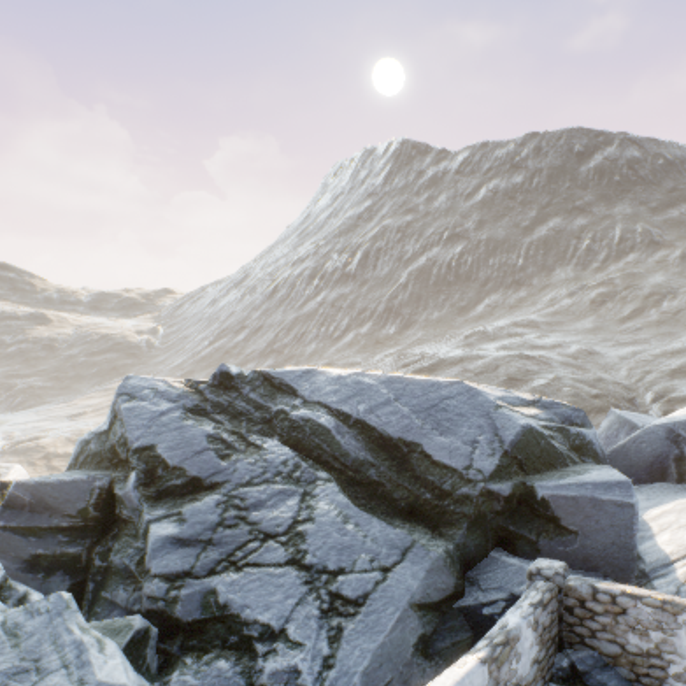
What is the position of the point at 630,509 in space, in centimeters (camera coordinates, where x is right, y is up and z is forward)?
(671, -389, 1192)

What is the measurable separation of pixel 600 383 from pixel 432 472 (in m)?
26.3

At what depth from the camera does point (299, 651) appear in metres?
9.55

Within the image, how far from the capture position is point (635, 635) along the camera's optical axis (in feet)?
30.2

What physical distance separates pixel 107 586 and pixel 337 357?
2452 inches

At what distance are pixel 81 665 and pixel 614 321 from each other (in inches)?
2205

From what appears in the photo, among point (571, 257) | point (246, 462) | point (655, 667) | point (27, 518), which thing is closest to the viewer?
point (655, 667)

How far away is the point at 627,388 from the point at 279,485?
1228 inches

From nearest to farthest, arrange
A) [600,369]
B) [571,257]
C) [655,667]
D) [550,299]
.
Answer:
[655,667], [600,369], [550,299], [571,257]

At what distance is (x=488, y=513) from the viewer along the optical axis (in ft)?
41.6

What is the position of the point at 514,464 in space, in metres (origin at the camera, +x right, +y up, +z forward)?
(4.49, -3.18, 13.89)

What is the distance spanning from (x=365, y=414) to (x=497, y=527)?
4642 millimetres

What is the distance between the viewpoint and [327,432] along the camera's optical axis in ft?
48.7

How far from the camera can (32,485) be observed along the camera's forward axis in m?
15.5

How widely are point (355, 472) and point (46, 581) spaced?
8465mm

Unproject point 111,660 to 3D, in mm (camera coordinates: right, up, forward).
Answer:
(-3683, -5149, 9088)

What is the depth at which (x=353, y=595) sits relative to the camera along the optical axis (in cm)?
1043

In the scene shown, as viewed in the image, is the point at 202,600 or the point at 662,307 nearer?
the point at 202,600

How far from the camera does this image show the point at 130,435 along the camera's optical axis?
15.4 metres

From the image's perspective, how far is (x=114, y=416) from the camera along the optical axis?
17048 millimetres

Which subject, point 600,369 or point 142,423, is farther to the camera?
point 600,369

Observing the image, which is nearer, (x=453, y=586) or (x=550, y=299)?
(x=453, y=586)

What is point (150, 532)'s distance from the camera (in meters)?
12.5
